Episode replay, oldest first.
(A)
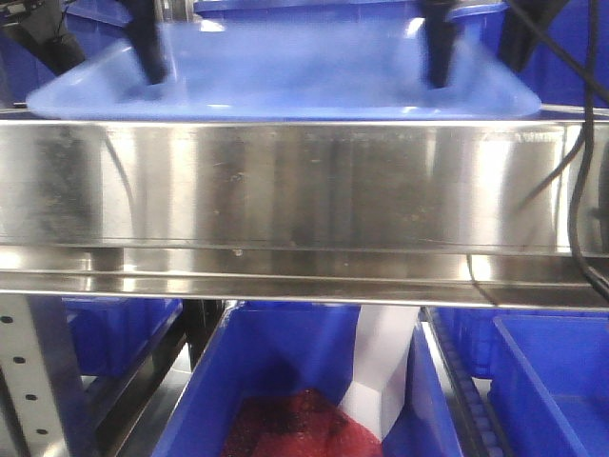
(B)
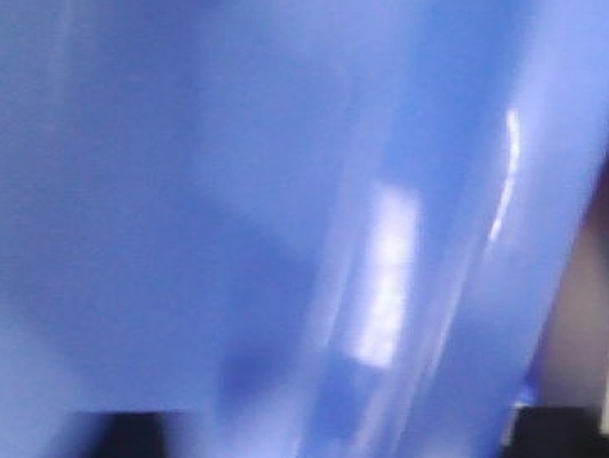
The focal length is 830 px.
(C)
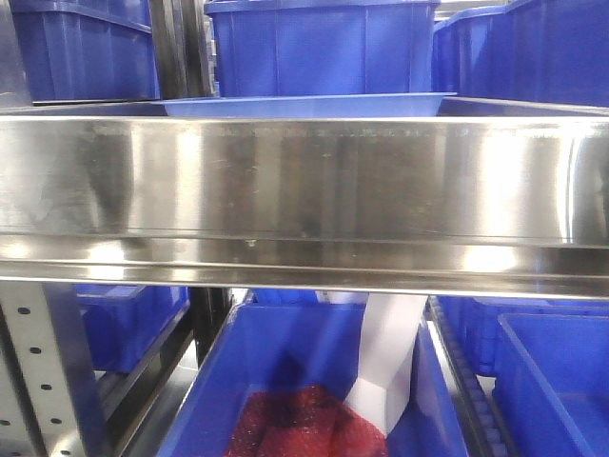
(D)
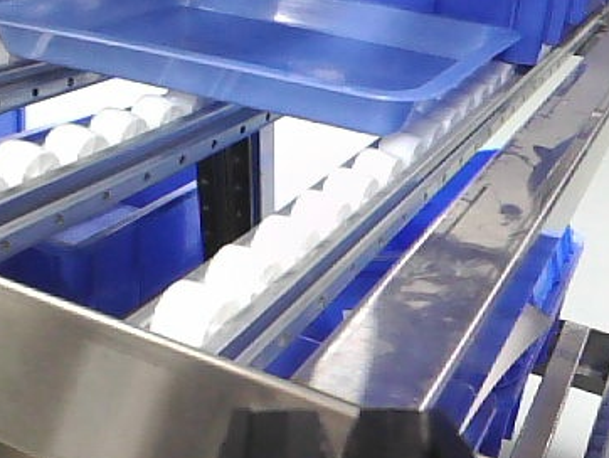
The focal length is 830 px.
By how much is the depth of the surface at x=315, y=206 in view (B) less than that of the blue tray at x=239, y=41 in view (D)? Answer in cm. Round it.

52

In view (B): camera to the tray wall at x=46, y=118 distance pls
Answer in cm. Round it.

14

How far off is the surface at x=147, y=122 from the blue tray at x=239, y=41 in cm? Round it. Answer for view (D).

17

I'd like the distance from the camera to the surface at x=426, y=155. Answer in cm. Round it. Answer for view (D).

51

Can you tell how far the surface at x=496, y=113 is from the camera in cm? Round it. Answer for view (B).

12

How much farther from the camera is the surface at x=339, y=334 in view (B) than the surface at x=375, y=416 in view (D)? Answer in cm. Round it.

3

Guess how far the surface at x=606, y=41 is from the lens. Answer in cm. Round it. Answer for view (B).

12

